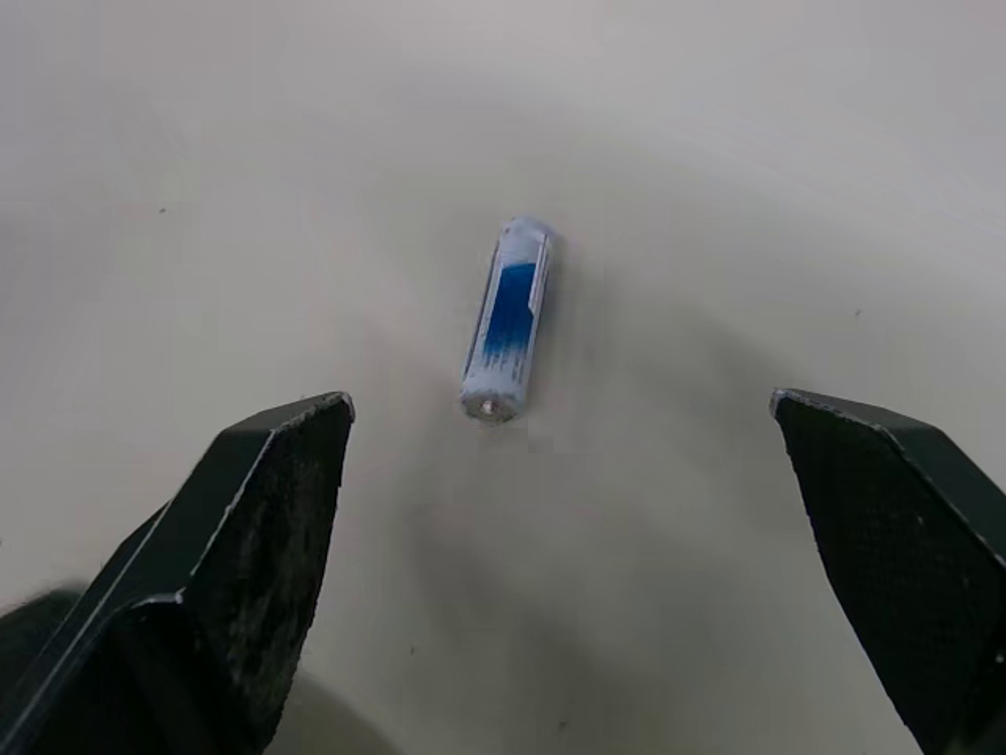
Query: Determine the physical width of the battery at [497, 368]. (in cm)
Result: 1.2
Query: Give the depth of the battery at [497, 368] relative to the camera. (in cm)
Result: 12.1
